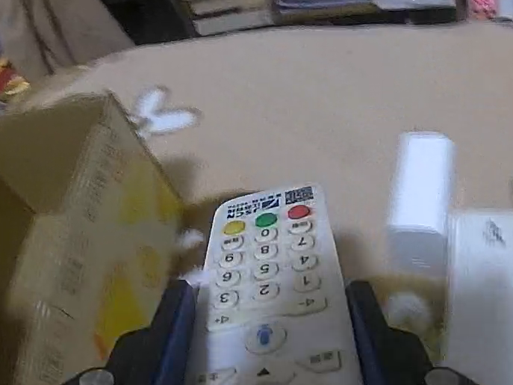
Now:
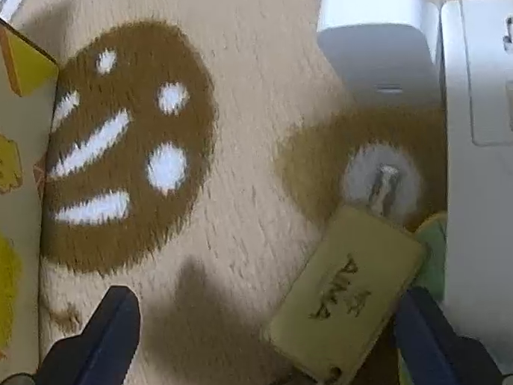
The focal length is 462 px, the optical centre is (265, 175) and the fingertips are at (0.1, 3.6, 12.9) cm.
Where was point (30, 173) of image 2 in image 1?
[164, 279]
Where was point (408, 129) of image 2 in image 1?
[426, 286]
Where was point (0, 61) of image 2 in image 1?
[155, 196]
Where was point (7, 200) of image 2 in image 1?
[149, 293]
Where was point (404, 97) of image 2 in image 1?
[426, 267]
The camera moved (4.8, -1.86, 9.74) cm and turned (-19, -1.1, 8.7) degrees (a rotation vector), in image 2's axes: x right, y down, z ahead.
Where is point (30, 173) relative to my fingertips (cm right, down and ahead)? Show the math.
Same point in image 1: (164, 279)
Lens distortion: too large to triangulate
Depth by eye ≈ 18.4 cm
Right of the camera ≈ -10.3 cm
Down from the camera ≈ -0.1 cm
Offset = (right, down, depth) - fingertips = (-10.3, -0.1, 18.4) - (0.1, 3.6, 12.9) = (-10.4, -3.7, 5.5) cm
Between the fingers? no
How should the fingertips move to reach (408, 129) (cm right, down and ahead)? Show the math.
Same point in image 1: (426, 286)
Lens distortion: too large to triangulate
Depth by eye ≈ 13.8 cm
Right of the camera = (x - centre x) × depth / focal length = (408 - 265) × 13.8 / 462 = 4.3 cm
Down from the camera = (y - centre y) × depth / focal length = (129 - 175) × 13.8 / 462 = -1.4 cm
Offset = (right, down, depth) - fingertips = (4.3, -1.4, 13.8) - (0.1, 3.6, 12.9) = (4.2, -5.0, 0.9) cm
Between the fingers? no
